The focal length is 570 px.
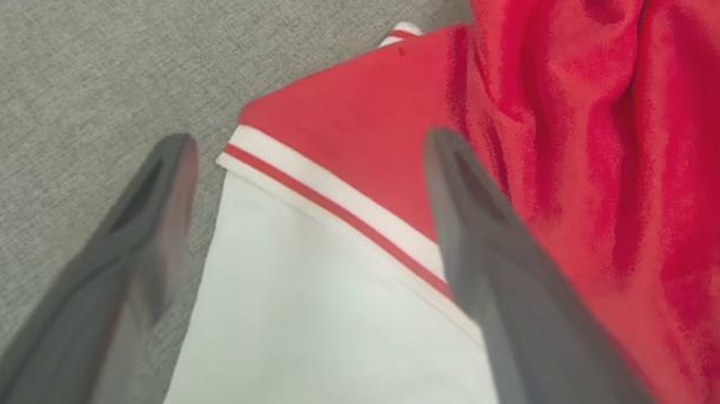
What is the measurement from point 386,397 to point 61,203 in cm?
12.5

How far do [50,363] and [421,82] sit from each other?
0.572 feet

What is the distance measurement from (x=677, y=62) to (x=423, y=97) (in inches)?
3.38

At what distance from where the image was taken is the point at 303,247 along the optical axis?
20.0 centimetres

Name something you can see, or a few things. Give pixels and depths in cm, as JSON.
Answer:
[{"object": "garment", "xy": [700, 90], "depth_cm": 18.4}]

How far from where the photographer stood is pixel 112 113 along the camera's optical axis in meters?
0.201

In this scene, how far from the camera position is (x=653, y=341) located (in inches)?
7.52

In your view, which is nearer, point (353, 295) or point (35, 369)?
point (35, 369)

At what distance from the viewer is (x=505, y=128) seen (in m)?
0.198

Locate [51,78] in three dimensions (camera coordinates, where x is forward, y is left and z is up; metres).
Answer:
(0.201, 0.114, 0.045)

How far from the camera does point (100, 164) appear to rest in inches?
7.73

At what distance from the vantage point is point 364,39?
21.9 cm

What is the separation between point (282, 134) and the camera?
20.5 centimetres

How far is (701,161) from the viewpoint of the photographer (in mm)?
186

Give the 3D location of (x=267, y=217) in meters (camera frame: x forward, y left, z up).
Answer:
(0.200, 0.032, -0.005)

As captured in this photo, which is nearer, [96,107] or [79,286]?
[79,286]

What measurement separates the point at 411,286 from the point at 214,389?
2.80 inches

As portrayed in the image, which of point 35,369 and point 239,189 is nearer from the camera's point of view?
point 35,369
